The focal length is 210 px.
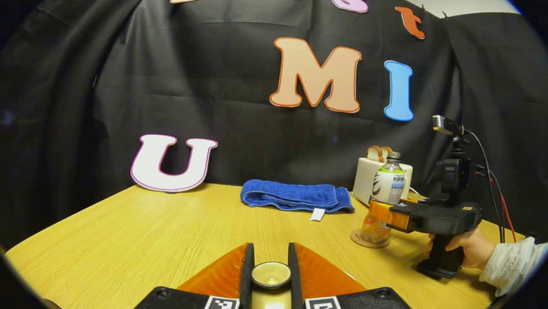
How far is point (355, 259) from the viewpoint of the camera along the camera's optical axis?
314 mm

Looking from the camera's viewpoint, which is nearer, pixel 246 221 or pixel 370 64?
pixel 246 221

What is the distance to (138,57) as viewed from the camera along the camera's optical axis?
0.713 m

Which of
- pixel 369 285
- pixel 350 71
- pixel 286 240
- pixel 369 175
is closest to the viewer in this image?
pixel 369 285

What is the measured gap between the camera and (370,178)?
66.6 centimetres

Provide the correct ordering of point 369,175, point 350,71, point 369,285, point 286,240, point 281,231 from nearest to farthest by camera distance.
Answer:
point 369,285
point 286,240
point 281,231
point 369,175
point 350,71

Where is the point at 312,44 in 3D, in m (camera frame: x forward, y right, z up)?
(0.747, 0.165, 0.532)

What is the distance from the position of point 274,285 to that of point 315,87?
2.642 feet

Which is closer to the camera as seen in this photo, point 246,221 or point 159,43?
point 246,221

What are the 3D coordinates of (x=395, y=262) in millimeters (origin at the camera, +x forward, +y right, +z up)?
(289, 235, -234)

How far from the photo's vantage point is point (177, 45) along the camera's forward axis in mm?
754

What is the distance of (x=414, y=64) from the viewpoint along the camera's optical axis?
0.796m

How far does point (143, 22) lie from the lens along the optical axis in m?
0.679

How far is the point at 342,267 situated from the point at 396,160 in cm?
24.2

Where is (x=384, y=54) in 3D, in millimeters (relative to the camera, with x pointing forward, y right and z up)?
(779, 539, 556)

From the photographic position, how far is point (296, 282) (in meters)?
0.089

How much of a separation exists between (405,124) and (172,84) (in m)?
1.115

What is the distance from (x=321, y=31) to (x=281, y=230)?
899mm

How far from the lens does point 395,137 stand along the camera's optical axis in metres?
0.846

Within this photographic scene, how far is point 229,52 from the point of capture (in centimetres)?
76.3

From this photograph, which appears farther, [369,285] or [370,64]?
[370,64]

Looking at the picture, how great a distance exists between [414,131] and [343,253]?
0.833 metres

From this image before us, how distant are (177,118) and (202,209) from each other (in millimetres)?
501
